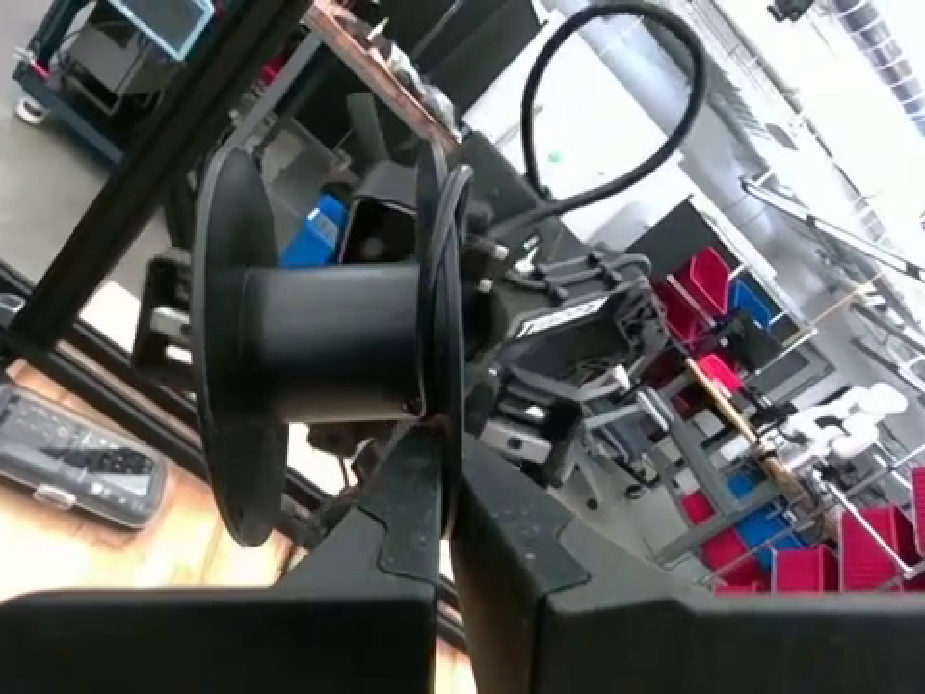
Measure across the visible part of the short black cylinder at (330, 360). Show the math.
Actual span ~ 3.1 cm
Endpoints: (328, 268), (333, 422)
Span in the image = sqrt((333 - 328)**2 + (422 - 268)**2) = 154 px
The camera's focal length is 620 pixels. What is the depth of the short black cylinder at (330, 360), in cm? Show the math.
Depth = focal length * actual span / span in the image = 620 * 3.1 / 154 = 12.5 cm
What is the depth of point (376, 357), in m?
0.12
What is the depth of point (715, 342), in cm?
416.5
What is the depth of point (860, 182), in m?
4.22
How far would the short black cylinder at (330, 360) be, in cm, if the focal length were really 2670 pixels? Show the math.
Depth = focal length * actual span / span in the image = 2670 * 3.1 / 154 = 53.7 cm
